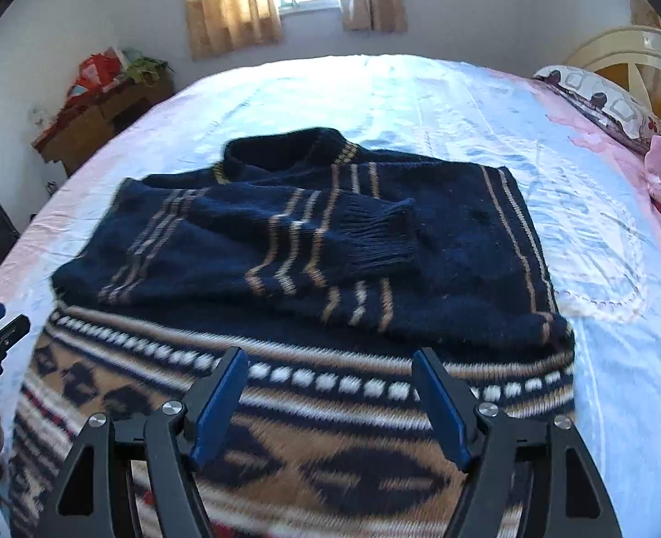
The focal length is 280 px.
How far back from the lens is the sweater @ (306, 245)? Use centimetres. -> The camera is 19.9 centimetres from the sweater @ (306, 245).
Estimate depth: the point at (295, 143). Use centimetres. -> It's 26.5 centimetres away.
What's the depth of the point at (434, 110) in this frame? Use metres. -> The camera is 0.390 metres from the point at (434, 110).
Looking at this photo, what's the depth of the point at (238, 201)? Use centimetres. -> Approximately 23.2 centimetres.
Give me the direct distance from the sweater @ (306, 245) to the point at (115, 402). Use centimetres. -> Somewhere around 18.1 centimetres.
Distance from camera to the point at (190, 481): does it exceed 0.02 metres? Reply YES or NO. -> YES.
